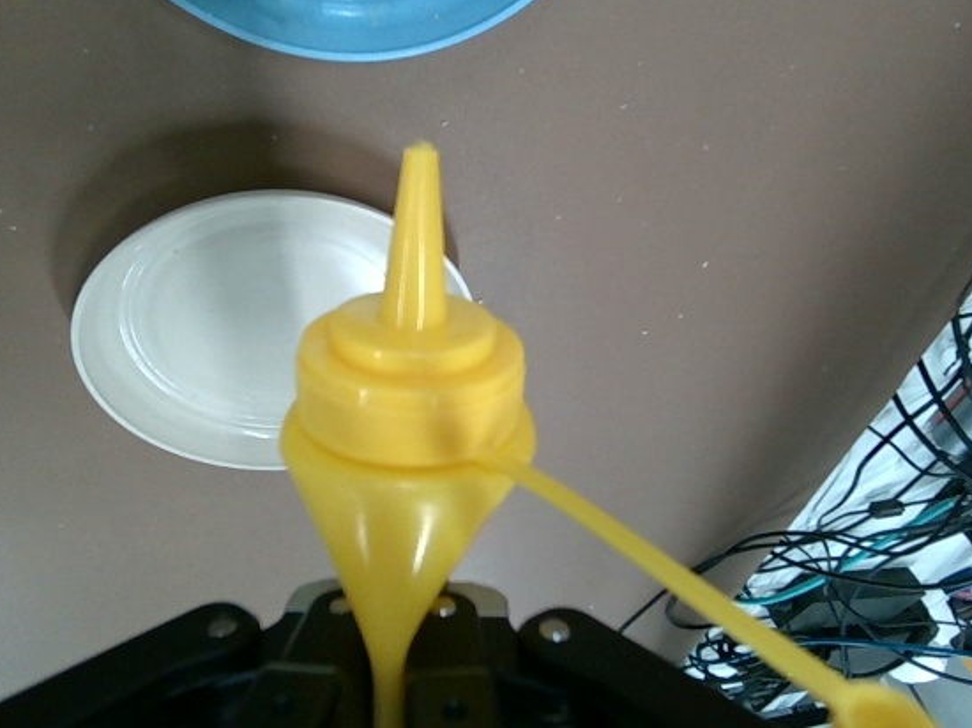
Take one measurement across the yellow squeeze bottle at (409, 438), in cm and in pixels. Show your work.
Actual size ≈ 3.7 cm
Edges: (297, 384), (510, 488)
Apparent size = √((510 − 297)² + (488 − 384)²) = 237 px
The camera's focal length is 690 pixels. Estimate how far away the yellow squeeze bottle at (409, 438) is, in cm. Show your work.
Distance = focal length × actual size ÷ apparent size = 690 × 3.7 ÷ 237 = 10.8 cm
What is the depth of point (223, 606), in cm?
11.4
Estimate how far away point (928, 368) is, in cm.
52.8
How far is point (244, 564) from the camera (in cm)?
53.2
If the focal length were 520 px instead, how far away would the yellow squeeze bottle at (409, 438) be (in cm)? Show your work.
Distance = focal length × actual size ÷ apparent size = 520 × 3.7 ÷ 237 = 8.1 cm
